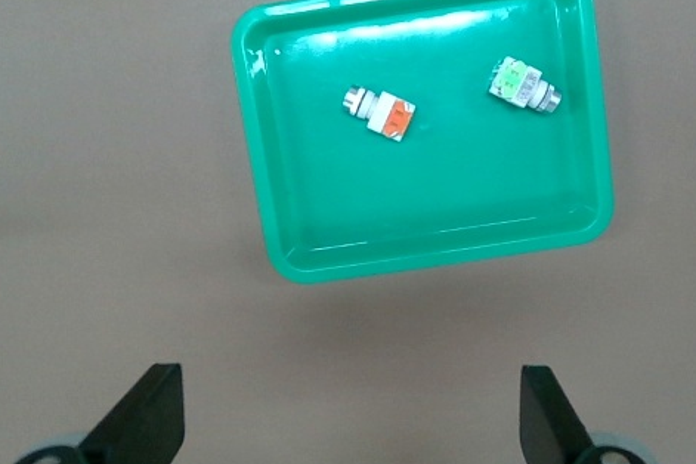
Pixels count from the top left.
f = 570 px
jaws-to-green-faced button at (522, 86) translation	13.3 cm to the right; 9.9 cm up; 38.3 cm forward
the green tray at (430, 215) left-right relation to gripper	Right
the green tray depth along approach from the fingertips	41.0 cm
the orange-marked button at (386, 114) depth value	54.1 cm
the orange-marked button at (386, 114) above/below tool axis (wrist cam)	7.3 cm up
the orange-marked button at (386, 114) lateral displacement from the gripper axis	0.6 cm to the right
